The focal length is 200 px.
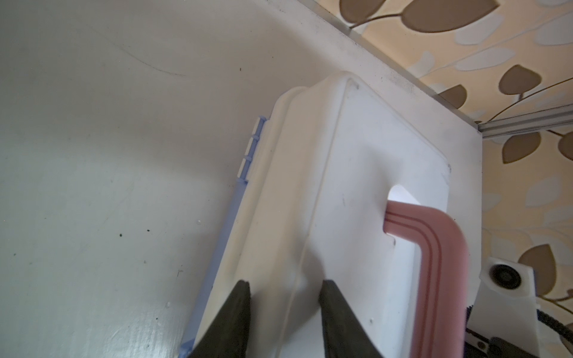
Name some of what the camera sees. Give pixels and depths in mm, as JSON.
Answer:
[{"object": "pink handle", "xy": [434, 248], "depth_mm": 85}]

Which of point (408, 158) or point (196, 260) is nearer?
point (408, 158)

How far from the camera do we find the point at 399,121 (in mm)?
118

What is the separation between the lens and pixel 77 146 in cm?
14.9

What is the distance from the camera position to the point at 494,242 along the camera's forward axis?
51.7cm

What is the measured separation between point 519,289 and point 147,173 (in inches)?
15.41

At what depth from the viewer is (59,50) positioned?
14.7 cm

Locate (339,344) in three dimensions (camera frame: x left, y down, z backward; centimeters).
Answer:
(-1.7, 5.0, -6.4)

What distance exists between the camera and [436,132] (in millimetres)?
411

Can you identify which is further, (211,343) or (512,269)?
(512,269)

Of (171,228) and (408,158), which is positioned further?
(171,228)

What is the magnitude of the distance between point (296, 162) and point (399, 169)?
6.6 centimetres

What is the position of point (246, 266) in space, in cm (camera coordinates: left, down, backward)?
(1.9, 3.9, -9.5)

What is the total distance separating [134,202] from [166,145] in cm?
5.1

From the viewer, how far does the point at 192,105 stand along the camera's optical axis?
0.19 m

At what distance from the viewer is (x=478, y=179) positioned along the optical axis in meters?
0.50

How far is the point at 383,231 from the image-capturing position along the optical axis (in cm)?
10.9

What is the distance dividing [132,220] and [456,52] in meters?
0.51
